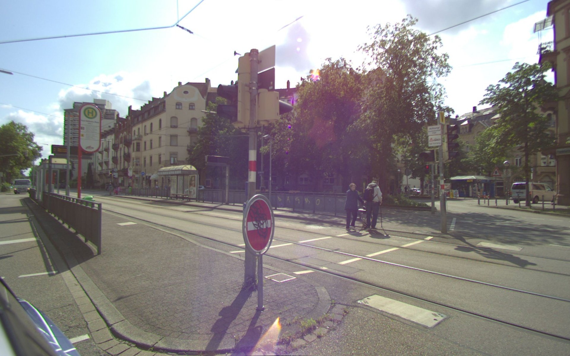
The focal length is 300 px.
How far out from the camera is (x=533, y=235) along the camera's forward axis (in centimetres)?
880

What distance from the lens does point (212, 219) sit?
42.2 feet

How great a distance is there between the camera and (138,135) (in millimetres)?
68395

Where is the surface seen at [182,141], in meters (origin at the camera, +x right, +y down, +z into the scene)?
(-18.78, -6.62, 56.64)

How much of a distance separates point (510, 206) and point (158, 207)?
90.8ft

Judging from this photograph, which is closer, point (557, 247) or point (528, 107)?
point (557, 247)

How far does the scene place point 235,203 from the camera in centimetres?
1961

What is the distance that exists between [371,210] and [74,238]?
8506mm

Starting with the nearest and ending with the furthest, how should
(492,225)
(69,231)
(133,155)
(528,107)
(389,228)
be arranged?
(69,231) < (389,228) < (492,225) < (528,107) < (133,155)

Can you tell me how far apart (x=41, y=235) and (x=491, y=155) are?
2869cm

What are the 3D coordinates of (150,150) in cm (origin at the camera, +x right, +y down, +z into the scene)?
(-2731, -544, 6224)

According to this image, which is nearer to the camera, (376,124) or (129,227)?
(129,227)

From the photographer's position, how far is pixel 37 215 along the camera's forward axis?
42.7ft

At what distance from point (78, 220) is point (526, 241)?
38.7 ft

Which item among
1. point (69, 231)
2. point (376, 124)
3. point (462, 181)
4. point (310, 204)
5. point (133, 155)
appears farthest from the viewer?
point (133, 155)

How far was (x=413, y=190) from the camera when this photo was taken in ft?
252

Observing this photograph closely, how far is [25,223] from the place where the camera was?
11.1 metres

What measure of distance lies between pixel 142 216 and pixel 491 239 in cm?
1386

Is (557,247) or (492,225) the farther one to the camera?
(492,225)

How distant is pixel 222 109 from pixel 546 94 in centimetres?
2656

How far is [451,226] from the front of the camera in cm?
1109

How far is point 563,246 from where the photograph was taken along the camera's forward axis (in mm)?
7428

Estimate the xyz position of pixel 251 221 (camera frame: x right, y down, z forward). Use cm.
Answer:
(-124, 181, 1250)
